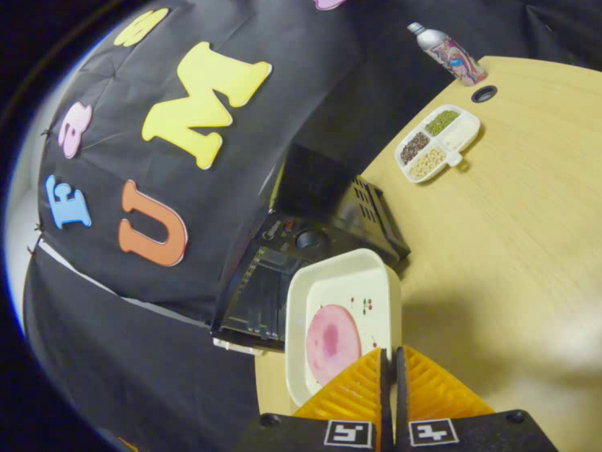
- Report the point-to-point distance between the spot at 433,158 and the spot at 527,402. Give it in millimeters. A rough figure will do. Leave out the unit.
= 377
- Tell me the distance between the camera and the spot at 435,183. Give it in millimeters. A rough figure will do. Leave out the unit.
= 332
- The spot at 457,321 — depth, in millimeters? A rough figure will do. Leave out the unit.
= 209
- depth of the spot at 551,361
Give it in millimeters. A rough figure will do. Leave out the unit.
= 100
- So which is further, the spot at 403,279 or the spot at 527,402?
= spot at 403,279
- Is the spot at 566,170 farther from the camera than the spot at 433,158? (yes/no)
= No
